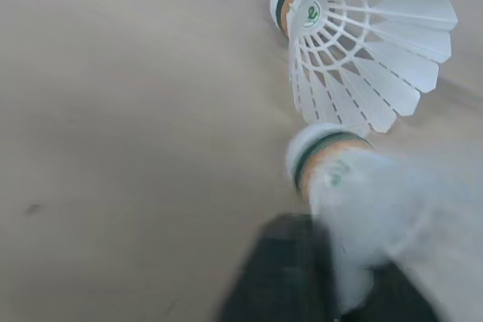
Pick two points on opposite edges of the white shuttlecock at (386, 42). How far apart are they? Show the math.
Physical span ≈ 6.9 cm
Edges: (289, 66), (456, 25)
Span in pixels = sqrt((456 - 289)^2 + (66 - 25)^2) = 172 px
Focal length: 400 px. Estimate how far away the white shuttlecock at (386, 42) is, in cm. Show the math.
Distance from the camera = focal length * physical span / span in pixels = 400 * 6.9 / 172 = 16.0 cm
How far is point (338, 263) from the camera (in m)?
0.073
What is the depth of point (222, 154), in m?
0.137
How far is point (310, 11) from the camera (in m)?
0.178
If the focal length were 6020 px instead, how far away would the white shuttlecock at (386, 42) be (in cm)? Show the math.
Distance from the camera = focal length * physical span / span in pixels = 6020 * 6.9 / 172 = 241.5 cm
